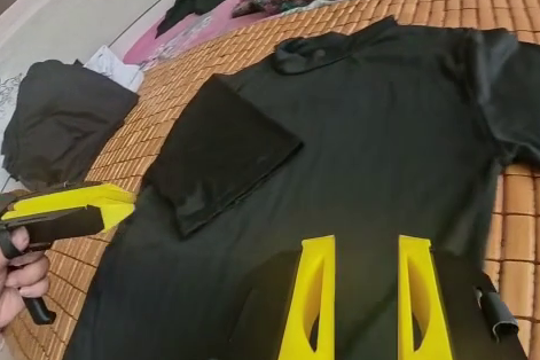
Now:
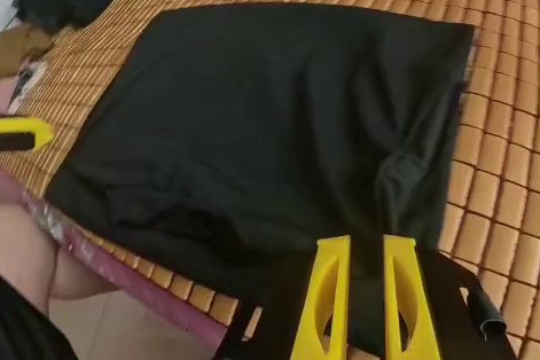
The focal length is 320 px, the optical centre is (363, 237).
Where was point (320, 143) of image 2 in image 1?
out of view
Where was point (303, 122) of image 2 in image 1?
out of view
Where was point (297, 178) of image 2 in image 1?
out of view
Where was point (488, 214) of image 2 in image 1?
out of view
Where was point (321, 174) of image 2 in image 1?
out of view
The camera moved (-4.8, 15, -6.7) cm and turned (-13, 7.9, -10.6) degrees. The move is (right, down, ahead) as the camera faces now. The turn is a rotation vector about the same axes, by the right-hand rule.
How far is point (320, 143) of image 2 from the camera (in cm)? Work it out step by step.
In image 1: out of view, so can't triangulate
Estimated depth ≈ 26.9 cm
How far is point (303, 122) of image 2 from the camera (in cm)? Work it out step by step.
In image 1: out of view, so can't triangulate
Estimated depth ≈ 27.8 cm
